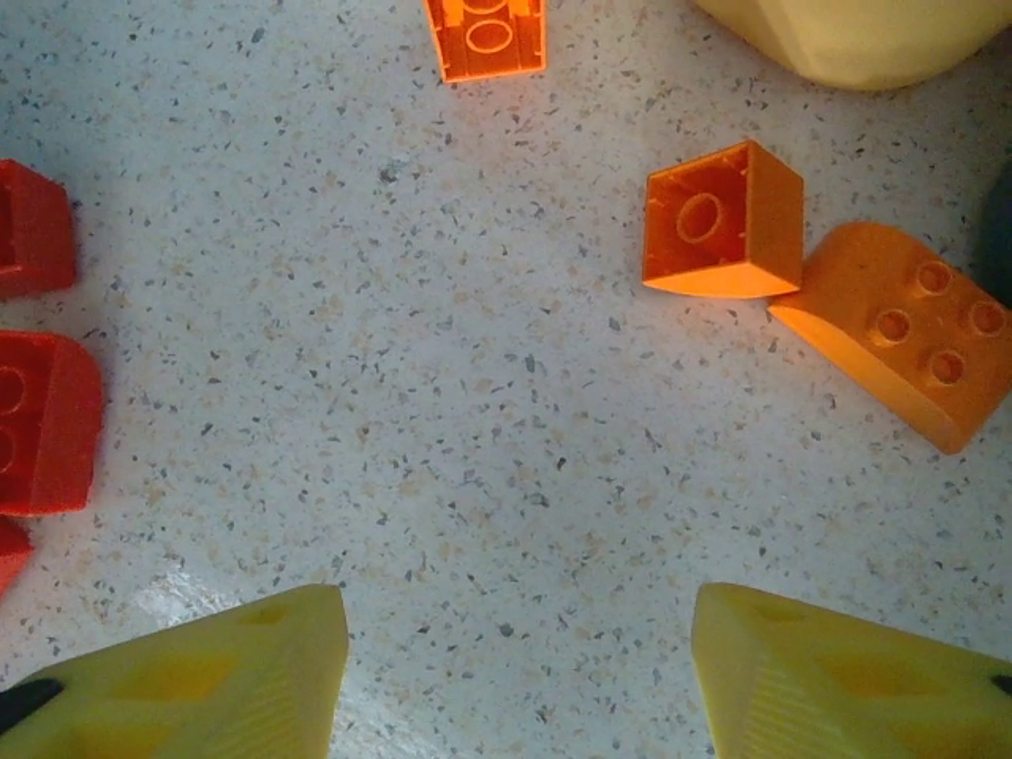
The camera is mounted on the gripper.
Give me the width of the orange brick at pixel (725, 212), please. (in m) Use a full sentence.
The width across the orange brick at pixel (725, 212) works out to 0.040 m.
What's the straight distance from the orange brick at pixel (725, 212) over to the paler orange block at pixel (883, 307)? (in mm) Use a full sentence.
The direct distance between the orange brick at pixel (725, 212) and the paler orange block at pixel (883, 307) works out to 47 mm.
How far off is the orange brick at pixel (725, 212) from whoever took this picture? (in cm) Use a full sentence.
The estimated depth of the orange brick at pixel (725, 212) from the camera is 15.4 cm.
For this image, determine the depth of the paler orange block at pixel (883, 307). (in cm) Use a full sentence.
From where the picture was taken, the paler orange block at pixel (883, 307) is about 15.5 cm away.
